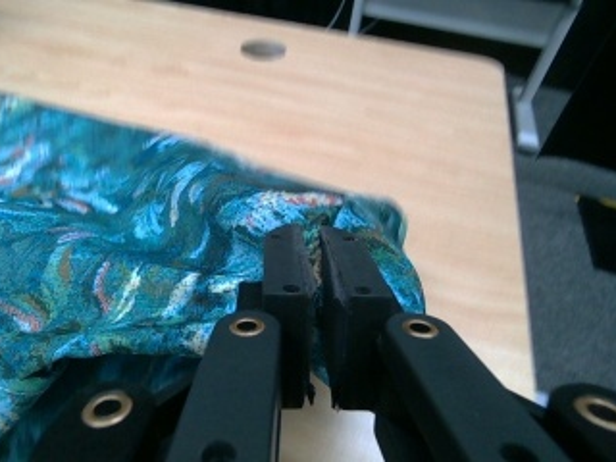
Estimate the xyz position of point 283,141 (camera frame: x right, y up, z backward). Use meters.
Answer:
(-0.019, 0.070, -0.325)

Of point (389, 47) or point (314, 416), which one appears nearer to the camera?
point (314, 416)

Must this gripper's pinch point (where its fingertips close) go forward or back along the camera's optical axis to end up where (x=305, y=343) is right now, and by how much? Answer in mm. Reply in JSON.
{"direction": "back", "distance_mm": 34}

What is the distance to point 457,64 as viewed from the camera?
461 mm

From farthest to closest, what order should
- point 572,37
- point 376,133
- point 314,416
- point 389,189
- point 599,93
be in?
point 572,37, point 599,93, point 376,133, point 389,189, point 314,416

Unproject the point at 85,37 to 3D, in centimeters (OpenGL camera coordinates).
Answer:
(-24.2, 21.1, -43.3)

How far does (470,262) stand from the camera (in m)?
0.25

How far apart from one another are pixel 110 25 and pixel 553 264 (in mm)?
1150

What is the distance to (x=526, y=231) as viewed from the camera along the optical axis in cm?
123.0

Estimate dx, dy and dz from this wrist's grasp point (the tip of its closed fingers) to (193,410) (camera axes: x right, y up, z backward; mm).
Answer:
(-13, -14, 62)

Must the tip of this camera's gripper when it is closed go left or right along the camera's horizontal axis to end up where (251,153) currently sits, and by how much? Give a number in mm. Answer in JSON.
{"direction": "left", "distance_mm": 42}

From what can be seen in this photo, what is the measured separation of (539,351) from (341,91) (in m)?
0.83

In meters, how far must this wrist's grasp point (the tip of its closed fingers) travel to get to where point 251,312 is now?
0.04

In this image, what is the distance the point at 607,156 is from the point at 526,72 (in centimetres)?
88.1

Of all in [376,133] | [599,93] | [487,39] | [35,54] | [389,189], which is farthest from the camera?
[487,39]

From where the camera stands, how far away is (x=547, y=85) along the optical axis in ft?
6.03

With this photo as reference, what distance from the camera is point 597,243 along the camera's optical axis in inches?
47.70

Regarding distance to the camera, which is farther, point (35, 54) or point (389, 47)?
point (389, 47)

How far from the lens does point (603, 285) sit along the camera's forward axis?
43.84 inches

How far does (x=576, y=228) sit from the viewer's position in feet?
4.14

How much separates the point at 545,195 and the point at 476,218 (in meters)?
1.25

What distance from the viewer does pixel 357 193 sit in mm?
291

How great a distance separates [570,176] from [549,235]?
354mm

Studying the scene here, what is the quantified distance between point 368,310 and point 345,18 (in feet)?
6.67

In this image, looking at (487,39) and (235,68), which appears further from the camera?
(487,39)

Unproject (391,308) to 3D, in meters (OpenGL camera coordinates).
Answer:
(0.015, -0.014, -0.077)

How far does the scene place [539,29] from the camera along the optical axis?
1.58 metres
